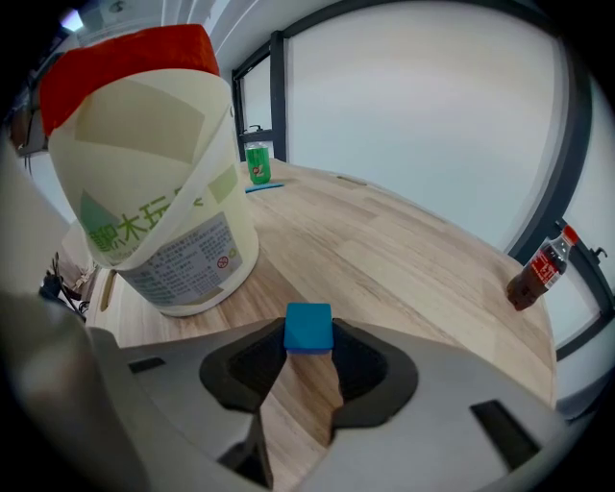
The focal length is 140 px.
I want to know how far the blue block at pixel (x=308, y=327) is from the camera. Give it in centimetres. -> 9.8 cm, roughly.
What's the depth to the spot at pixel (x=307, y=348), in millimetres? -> The depth is 87 mm.
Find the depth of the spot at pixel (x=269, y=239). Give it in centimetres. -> That's 21.7 cm.
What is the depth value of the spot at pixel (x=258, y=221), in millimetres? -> It's 257 mm away.
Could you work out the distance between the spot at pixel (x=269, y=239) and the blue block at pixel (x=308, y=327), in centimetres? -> About 15.1 cm, straight-line.
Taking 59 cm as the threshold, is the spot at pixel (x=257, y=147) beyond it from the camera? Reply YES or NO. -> NO
